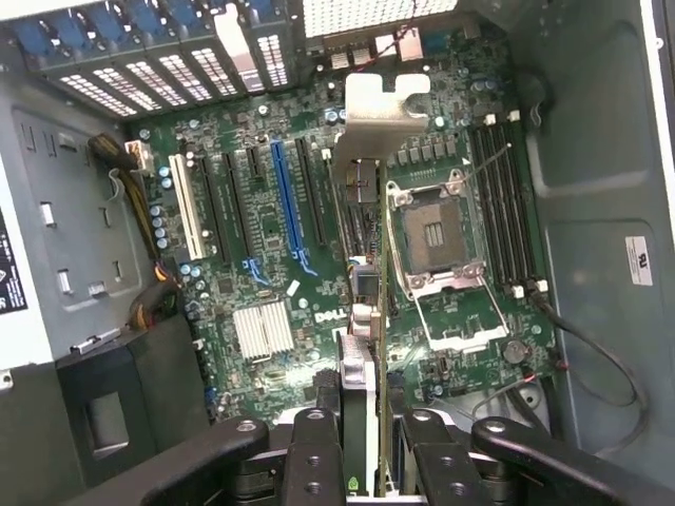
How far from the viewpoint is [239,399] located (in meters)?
0.36

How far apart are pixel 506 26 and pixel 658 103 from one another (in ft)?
0.43

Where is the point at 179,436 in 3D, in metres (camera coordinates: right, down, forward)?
(-0.105, 0.120, 0.277)

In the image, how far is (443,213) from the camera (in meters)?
0.35

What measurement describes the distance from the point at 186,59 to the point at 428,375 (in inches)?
11.98

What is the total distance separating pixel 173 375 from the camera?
0.28 m

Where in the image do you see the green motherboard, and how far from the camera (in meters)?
[244,265], 0.341 meters

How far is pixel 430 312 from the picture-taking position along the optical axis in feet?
1.18

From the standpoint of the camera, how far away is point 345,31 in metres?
0.31

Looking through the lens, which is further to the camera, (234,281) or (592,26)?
(234,281)

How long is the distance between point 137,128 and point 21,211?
15.6 cm

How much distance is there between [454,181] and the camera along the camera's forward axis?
34.7 centimetres

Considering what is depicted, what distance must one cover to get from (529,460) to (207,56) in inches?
10.64

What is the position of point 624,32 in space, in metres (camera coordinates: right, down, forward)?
(0.160, -0.125, 0.227)

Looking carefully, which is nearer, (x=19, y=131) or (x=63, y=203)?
(x=19, y=131)

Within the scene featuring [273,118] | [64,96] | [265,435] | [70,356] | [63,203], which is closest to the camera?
[265,435]

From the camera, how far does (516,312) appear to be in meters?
0.36

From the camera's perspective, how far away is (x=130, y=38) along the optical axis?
231 mm
